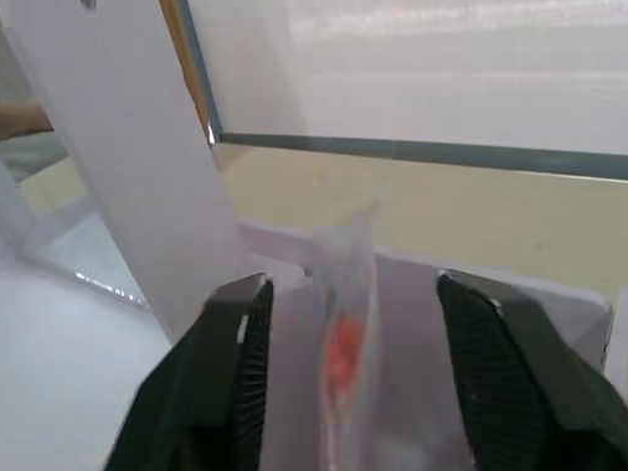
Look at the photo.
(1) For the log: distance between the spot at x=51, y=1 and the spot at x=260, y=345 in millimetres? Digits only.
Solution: 79
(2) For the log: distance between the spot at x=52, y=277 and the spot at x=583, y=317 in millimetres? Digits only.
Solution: 229
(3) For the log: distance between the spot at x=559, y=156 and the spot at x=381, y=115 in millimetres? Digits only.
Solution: 220
